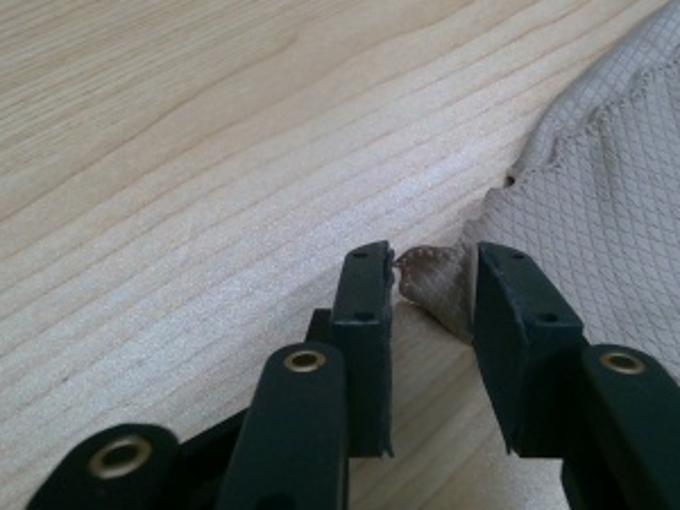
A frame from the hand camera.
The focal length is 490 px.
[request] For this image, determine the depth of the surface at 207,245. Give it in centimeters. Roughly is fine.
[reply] 12 centimeters
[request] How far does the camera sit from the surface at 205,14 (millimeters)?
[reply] 150 millimeters
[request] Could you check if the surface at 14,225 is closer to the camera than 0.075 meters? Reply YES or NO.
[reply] NO
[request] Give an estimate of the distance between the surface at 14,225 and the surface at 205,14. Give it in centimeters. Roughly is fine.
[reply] 8 centimeters
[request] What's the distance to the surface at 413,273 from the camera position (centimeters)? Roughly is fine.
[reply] 10 centimeters
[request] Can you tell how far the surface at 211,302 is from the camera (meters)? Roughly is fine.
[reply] 0.11 meters
